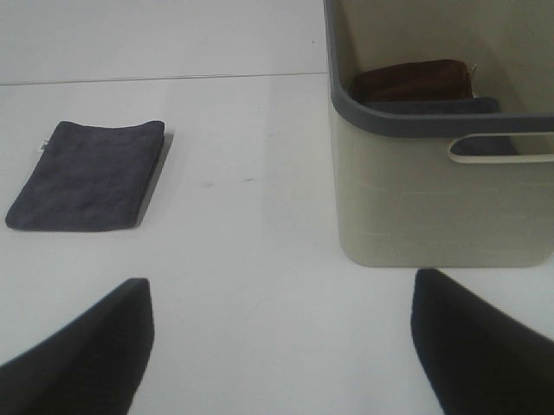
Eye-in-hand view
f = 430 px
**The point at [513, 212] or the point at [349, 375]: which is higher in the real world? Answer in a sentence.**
The one that's higher is the point at [513, 212].

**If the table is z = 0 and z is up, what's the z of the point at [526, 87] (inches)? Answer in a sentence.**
Relative to the table, the height of the point at [526, 87] is 3.5 inches.

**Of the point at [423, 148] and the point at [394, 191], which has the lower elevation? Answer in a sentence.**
Of the point at [423, 148] and the point at [394, 191], the point at [394, 191] is lower.

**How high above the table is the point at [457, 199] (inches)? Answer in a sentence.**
Measured up from the table, the point at [457, 199] is at 4.7 inches.

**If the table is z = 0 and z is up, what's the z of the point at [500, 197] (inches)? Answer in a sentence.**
Measured up from the table, the point at [500, 197] is at 4.8 inches.

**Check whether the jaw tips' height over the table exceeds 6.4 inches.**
yes

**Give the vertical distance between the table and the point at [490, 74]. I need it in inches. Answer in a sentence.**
Relative to the table, the height of the point at [490, 74] is 1.7 inches.

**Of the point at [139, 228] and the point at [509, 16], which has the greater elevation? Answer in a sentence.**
Of the point at [139, 228] and the point at [509, 16], the point at [509, 16] is higher.

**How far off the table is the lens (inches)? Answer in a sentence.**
The lens's height over the table is 15.7 inches.

